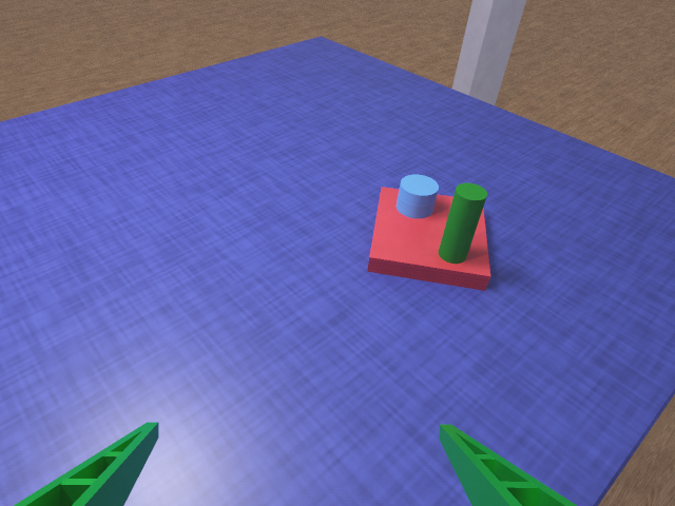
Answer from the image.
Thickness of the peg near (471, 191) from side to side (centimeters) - 2.3 centimetres
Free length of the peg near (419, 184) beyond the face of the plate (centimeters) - 2.5 centimetres
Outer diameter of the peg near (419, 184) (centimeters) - 3.3 centimetres
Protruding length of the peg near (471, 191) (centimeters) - 6.2 centimetres
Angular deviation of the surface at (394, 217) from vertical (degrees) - 89 degrees
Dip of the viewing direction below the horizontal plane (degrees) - 41 degrees
